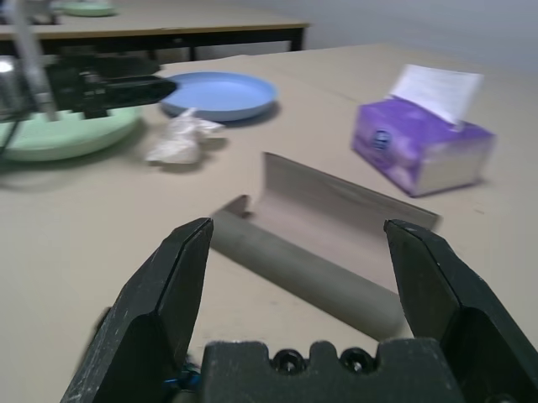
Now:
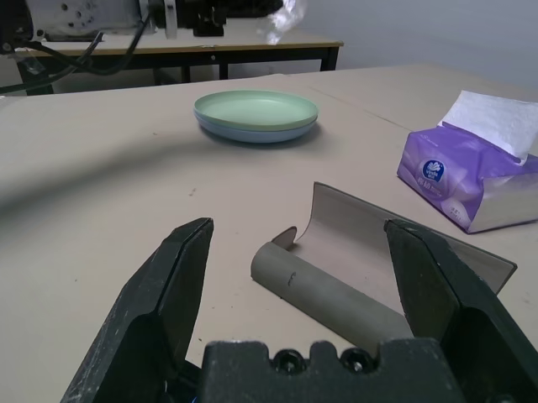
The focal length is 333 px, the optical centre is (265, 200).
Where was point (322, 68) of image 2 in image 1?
[290, 49]
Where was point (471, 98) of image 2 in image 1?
[415, 71]
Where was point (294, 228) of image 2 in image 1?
[246, 197]
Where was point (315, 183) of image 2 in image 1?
[267, 153]
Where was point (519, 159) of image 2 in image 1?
[455, 126]
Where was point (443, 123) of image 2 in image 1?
[391, 96]
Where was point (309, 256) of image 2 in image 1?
[263, 223]
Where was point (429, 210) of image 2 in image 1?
[379, 178]
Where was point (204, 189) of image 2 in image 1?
[164, 167]
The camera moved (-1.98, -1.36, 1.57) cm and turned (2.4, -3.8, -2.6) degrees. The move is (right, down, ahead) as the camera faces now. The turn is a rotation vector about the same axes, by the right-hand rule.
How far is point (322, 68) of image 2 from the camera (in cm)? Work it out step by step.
Match in image 1: (290, 49)
Lens distortion: small
Corrected for the turn = (290, 49) rotated by (-2.4, 3.8, 2.6) degrees = (318, 66)
Disparity in x = 318 - 322 = -4 px, too small to triangulate
Depth ~ 154.5 cm
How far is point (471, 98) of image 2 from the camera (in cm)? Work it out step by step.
Match in image 1: (415, 71)
Lens distortion: small
Corrected for the turn = (415, 71) rotated by (-2.4, 3.8, 2.6) degrees = (445, 90)
Disparity in x = 445 - 471 = -26 px
Pixels from centre = 445 - 265 = 180 px
Depth = (focal length * move right - pixels from centre * move ahead) / disparity = (333 * (-1.98) - 180 * 1.57) / (-26) = (-659.34 - 282.6) / (-26) = -941.94 / (-26) = 36.2 cm
